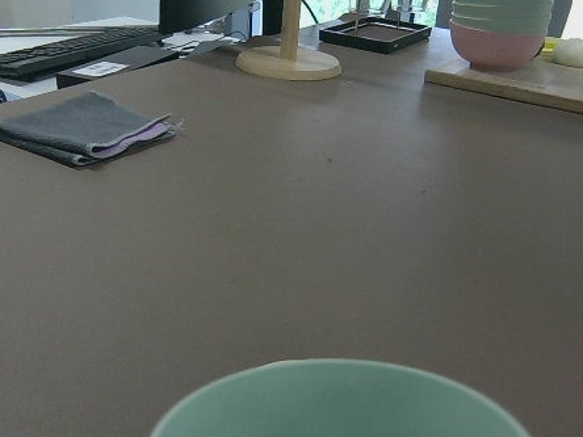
**Question:** Does the point at 22,303 or the point at 394,113 sit farther from the camera?
**Answer:** Out of the point at 22,303 and the point at 394,113, the one further from the camera is the point at 394,113.

**Question:** Does the point at 314,391 or the point at 193,310 sit farther from the camera?
**Answer:** Out of the point at 314,391 and the point at 193,310, the one further from the camera is the point at 193,310.

**Question:** Does the point at 489,171 or the point at 89,326 sit farther from the camera?
**Answer:** Out of the point at 489,171 and the point at 89,326, the one further from the camera is the point at 489,171.

**Question:** depth from camera for the point at 533,328
[millimetres]
**Answer:** The distance between the lens and the point at 533,328 is 353 mm.

**Question:** Now find how far the point at 22,303 is from the point at 314,391. [millimetres]
**Answer:** A straight line from the point at 314,391 to the point at 22,303 would be 212 mm long.

**Question:** Estimate how far the point at 89,326 lies from the point at 489,171 in the physical scene. [millimetres]
**Answer:** Going straight from the point at 489,171 to the point at 89,326 covers 385 mm.

